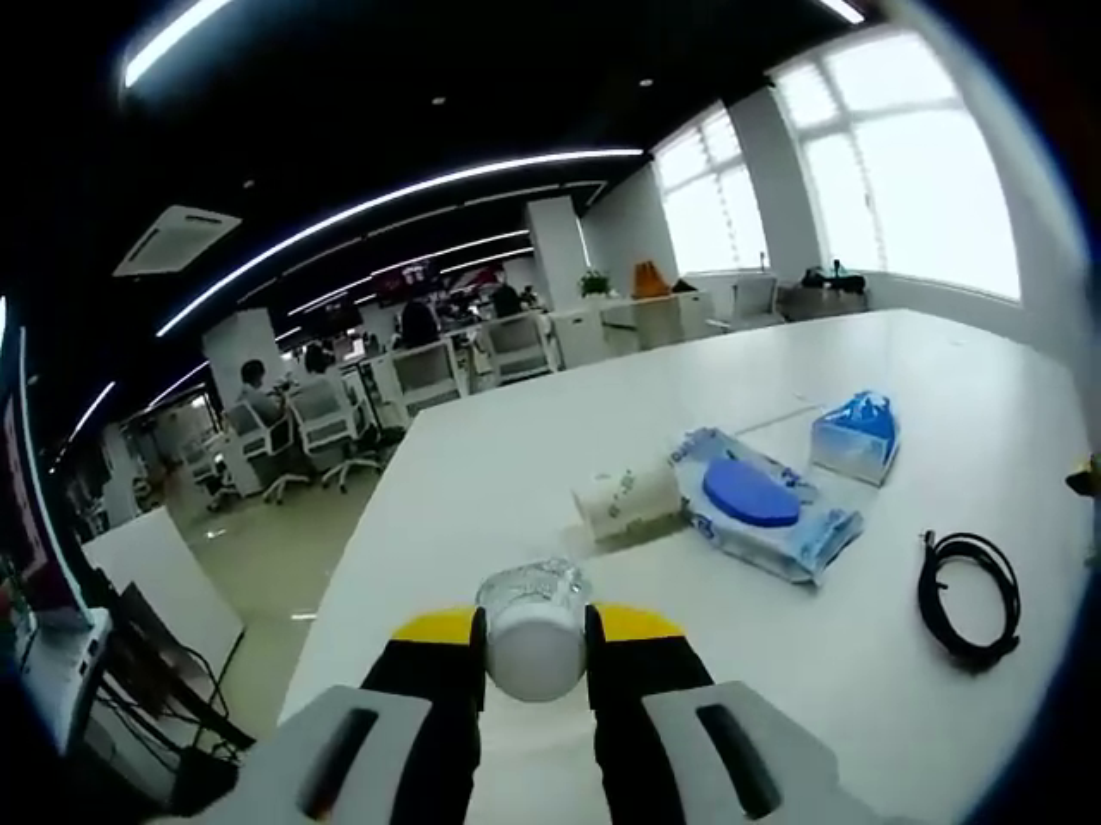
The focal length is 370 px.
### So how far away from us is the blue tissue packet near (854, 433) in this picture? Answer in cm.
28.6 cm

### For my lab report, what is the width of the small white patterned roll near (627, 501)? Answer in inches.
1.9 in

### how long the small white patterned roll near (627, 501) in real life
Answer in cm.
9.0 cm

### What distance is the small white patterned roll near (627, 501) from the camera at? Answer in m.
0.306 m

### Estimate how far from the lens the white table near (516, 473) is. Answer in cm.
50.3 cm

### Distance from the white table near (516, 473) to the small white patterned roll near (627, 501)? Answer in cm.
22.5 cm

